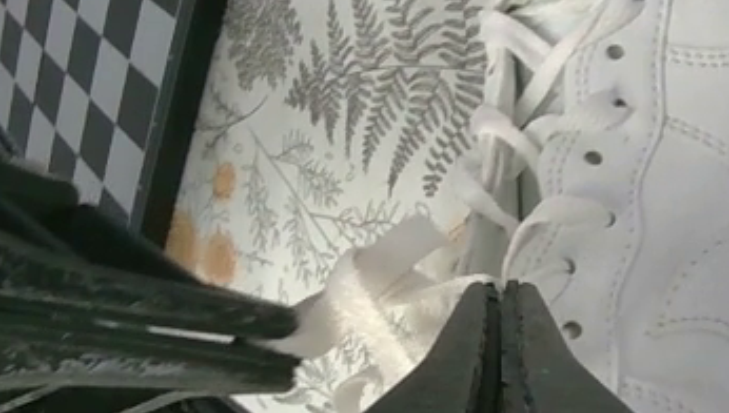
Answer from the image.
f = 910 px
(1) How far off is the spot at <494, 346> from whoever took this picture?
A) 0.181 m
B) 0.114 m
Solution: B) 0.114 m
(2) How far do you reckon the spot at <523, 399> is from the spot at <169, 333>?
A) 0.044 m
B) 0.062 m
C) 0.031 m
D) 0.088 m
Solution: D) 0.088 m
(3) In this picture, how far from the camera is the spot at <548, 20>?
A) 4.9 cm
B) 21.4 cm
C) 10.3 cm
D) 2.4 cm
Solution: B) 21.4 cm
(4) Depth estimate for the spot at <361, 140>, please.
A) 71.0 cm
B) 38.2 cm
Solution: B) 38.2 cm
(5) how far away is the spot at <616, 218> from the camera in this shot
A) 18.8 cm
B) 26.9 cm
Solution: A) 18.8 cm
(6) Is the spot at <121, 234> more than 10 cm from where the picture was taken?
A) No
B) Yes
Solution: B) Yes
